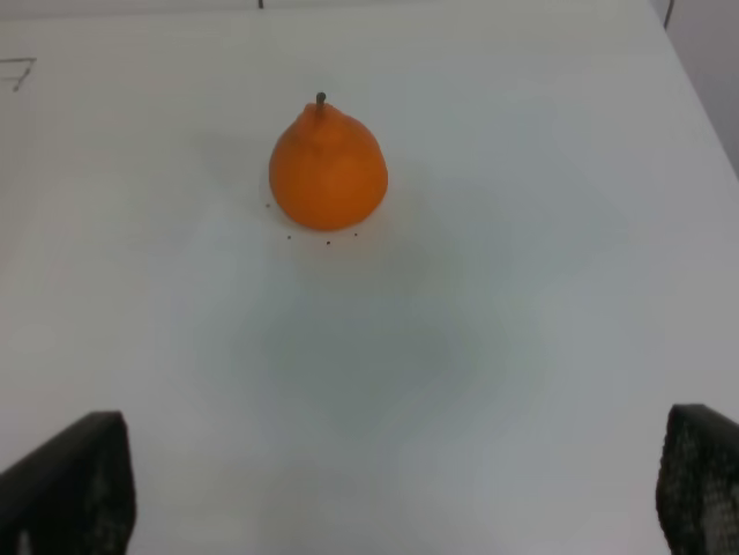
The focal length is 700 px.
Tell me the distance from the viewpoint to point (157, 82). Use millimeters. 639 millimeters
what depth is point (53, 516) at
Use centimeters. 10.0 centimeters
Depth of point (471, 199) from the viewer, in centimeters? 53.2 centimeters
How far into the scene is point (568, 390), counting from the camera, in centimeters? 41.8 centimeters
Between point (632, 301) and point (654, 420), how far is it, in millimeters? 88 millimeters
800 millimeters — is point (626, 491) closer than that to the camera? yes
